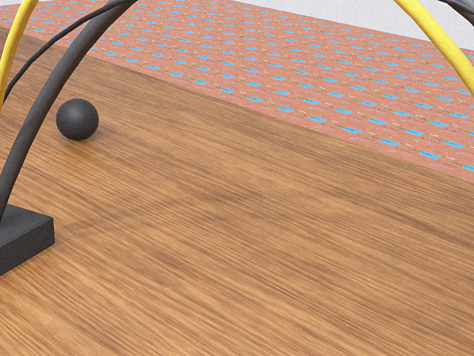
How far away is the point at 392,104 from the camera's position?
3.728 m

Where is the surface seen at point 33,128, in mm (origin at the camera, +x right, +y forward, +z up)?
(-161, 594, 39)

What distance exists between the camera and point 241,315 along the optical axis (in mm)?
568

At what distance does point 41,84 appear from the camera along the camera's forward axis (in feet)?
3.683

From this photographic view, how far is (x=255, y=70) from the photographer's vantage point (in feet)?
13.917

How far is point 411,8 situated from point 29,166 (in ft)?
1.822

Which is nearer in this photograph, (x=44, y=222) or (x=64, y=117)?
(x=44, y=222)

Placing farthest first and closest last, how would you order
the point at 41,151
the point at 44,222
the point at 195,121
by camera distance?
the point at 195,121, the point at 41,151, the point at 44,222

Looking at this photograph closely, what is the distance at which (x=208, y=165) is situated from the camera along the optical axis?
84.7 centimetres

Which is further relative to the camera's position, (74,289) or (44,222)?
(44,222)

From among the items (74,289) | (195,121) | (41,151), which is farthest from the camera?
(195,121)

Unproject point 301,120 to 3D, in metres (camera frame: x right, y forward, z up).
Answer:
(0.293, 3.431, 0.262)

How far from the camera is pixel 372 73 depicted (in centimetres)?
426.9

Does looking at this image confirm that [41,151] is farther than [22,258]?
Yes

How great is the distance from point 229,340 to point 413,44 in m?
4.751

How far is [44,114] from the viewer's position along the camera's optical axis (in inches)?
23.28

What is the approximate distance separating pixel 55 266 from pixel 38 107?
13.5 cm

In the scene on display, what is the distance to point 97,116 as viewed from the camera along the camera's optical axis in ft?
2.932

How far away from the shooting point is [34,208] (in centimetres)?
72.7

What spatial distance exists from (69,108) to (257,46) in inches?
157.87

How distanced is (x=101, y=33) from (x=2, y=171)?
0.147m

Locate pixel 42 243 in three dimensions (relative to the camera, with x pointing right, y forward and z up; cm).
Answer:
(-16.7, 64.4, -5.6)

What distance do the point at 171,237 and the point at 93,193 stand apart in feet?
0.415
